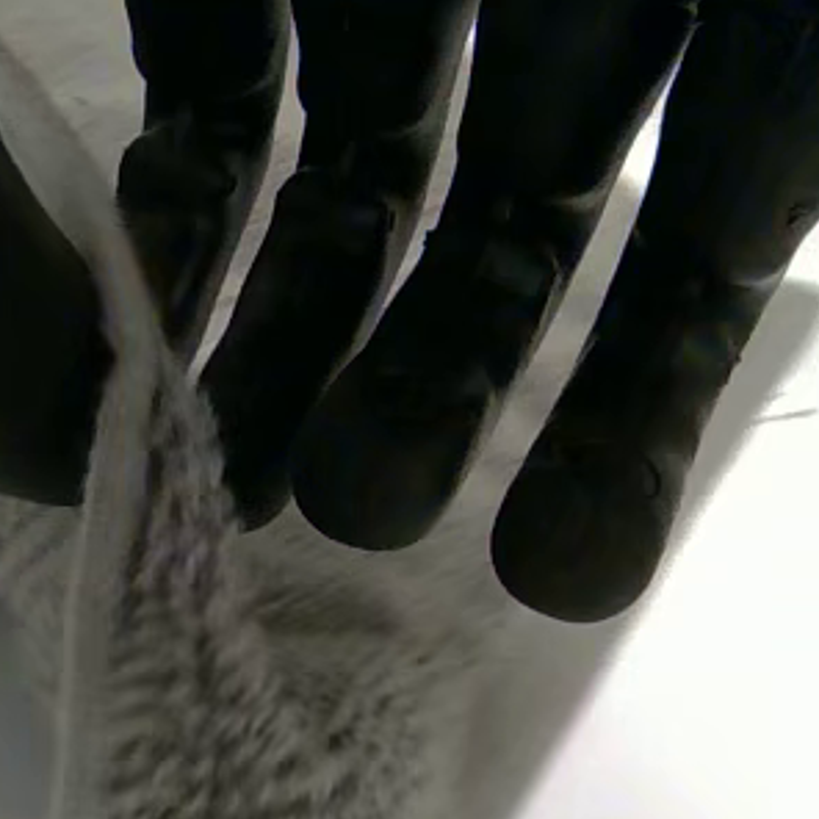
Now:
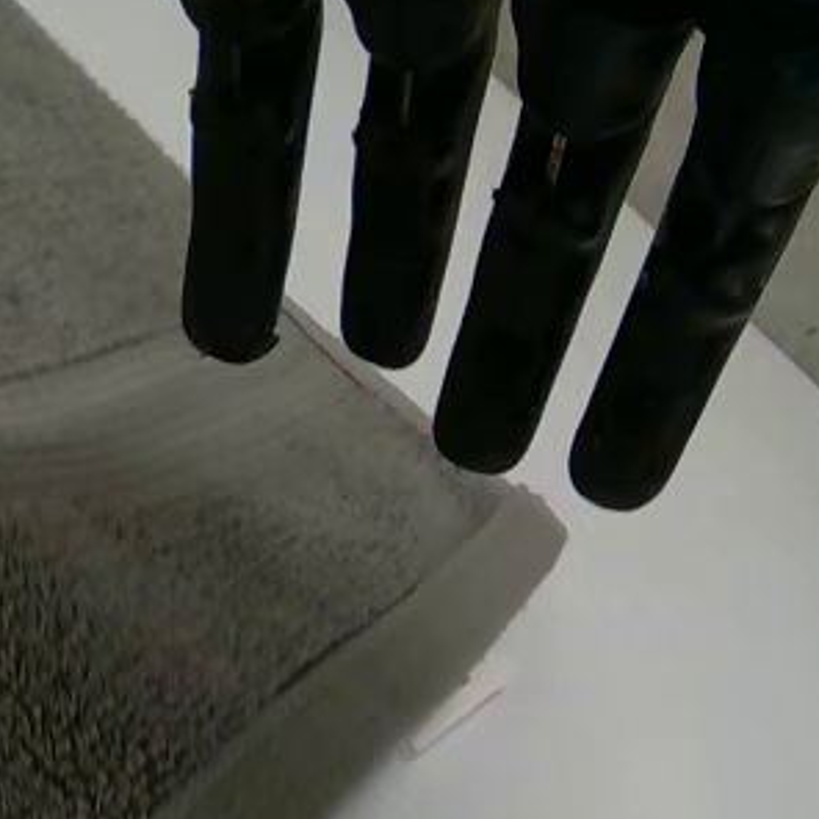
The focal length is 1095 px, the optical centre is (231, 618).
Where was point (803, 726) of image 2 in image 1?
out of view
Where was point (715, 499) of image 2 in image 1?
out of view
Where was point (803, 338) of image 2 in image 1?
out of view
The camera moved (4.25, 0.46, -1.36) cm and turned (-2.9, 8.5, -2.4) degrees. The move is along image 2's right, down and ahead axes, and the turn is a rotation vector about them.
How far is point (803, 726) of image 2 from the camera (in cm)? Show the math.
Match in image 1: out of view, so can't triangulate
Depth by eye ≈ 37.1 cm
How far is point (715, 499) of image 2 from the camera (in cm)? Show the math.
Match in image 1: out of view, so can't triangulate
Depth by eye ≈ 44.4 cm
